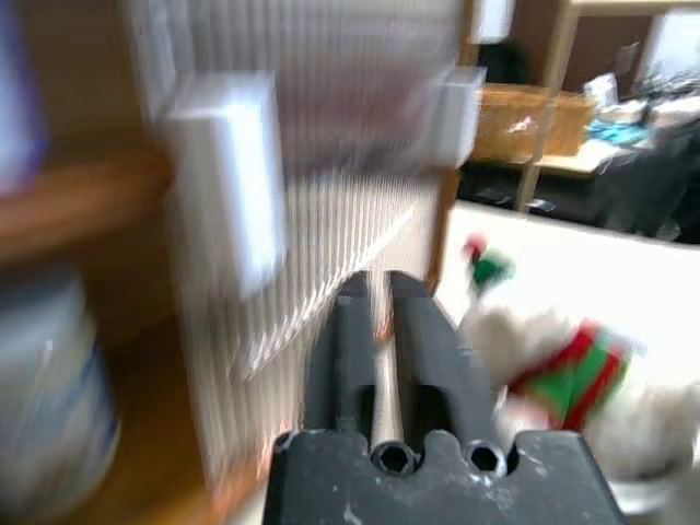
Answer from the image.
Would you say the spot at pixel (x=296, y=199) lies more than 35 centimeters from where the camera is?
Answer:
no
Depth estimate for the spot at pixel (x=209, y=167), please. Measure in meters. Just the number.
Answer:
0.106
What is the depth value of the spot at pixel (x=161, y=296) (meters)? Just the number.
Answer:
0.106
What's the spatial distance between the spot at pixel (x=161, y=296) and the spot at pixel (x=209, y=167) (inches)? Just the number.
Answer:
1.3
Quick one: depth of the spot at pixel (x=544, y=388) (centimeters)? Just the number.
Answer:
17.8
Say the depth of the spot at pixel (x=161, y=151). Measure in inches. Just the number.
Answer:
4.2
